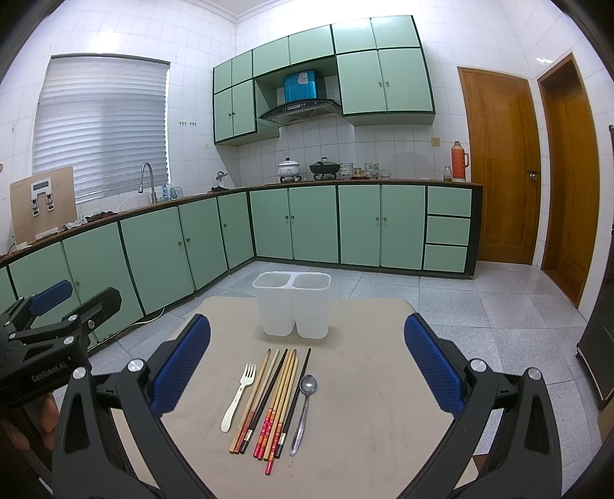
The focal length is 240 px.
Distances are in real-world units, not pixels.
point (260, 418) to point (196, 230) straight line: 169.3 cm
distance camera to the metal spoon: 30.2 cm
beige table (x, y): (368, 403)
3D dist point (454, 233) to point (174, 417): 192.2 cm
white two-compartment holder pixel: (292, 309)
